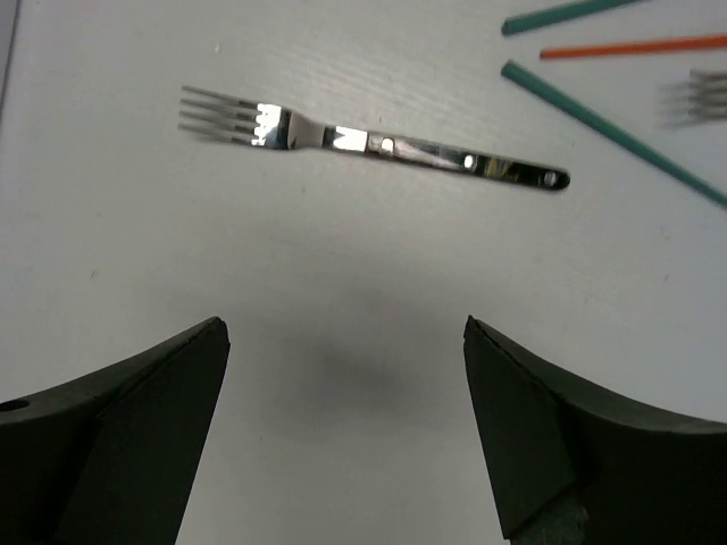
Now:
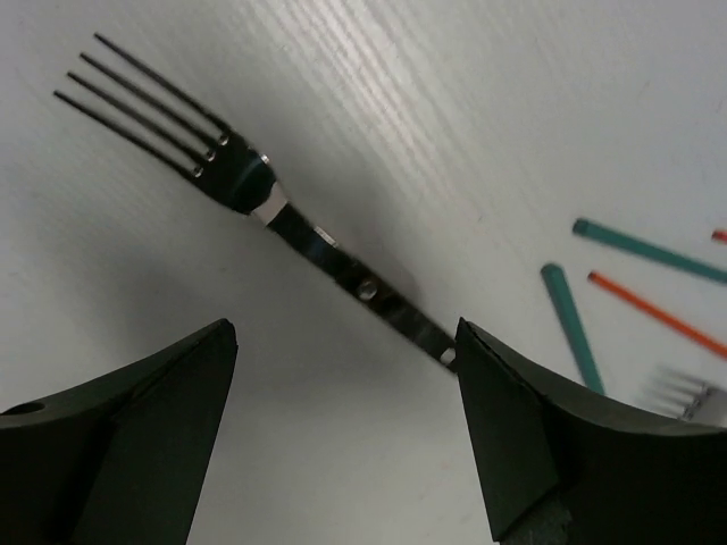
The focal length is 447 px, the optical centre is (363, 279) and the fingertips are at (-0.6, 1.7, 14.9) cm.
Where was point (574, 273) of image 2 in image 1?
[527, 61]
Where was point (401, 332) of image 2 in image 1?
[423, 161]
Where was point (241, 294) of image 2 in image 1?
[319, 199]
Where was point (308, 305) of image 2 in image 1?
[362, 181]
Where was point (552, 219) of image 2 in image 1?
[484, 37]
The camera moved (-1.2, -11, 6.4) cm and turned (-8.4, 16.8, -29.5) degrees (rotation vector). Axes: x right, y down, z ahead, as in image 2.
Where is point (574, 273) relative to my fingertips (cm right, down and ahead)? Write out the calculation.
Match in image 1: (527, 61)
Lens distortion: small
Corrected for the turn = (527, 61) rotated by (8.4, -16.8, 29.5) degrees = (498, 79)
Disparity in y = 79 − 273 = -194 px
Pixels from centre = 79 − 279 = -200 px
Depth = (focal length × move down − pixels from centre × move ahead) / disparity = (447 × (-11) − (-200) × 6.4) / (-194) = (-4917 − (-1280)) / (-194) = -3637 / (-194) = 18.7 cm
Right of the camera = (x − centre x) × depth / focal length = (574 − 363) × 18.7 / 447 = 8.8 cm
Down from the camera = (y − centre y) × depth / focal length = (273 − 279) × 18.7 / 447 = -0.3 cm
Offset = (right, down, depth) − fingertips = (8.8, -0.3, 18.7) − (-0.6, 1.7, 14.9) = (9.4, -2.0, 3.8) cm
Between the fingers? no
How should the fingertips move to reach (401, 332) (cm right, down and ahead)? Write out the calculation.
Match in image 1: (423, 161)
Lens distortion: small
Corrected for the turn = (423, 161) rotated by (8.4, -16.8, 29.5) degrees = (366, 106)
Disparity in y = 106 − 332 = -226 px
Pixels from centre = 106 − 279 = -173 px
Depth = (focal length × move down − pixels from centre × move ahead) / disparity = (447 × (-11) − (-173) × 6.4) / (-226) = (-4917 − (-1107.2)) / (-226) = -3809.8 / (-226) = 16.9 cm
Right of the camera = (x − centre x) × depth / focal length = (401 − 363) × 16.9 / 447 = 1.4 cm
Down from the camera = (y − centre y) × depth / focal length = (332 − 279) × 16.9 / 447 = 2.0 cm
Offset = (right, down, depth) − fingertips = (1.4, 2.0, 16.9) − (-0.6, 1.7, 14.9) = (2.0, 0.3, 2.0) cm
Between the fingers? maybe
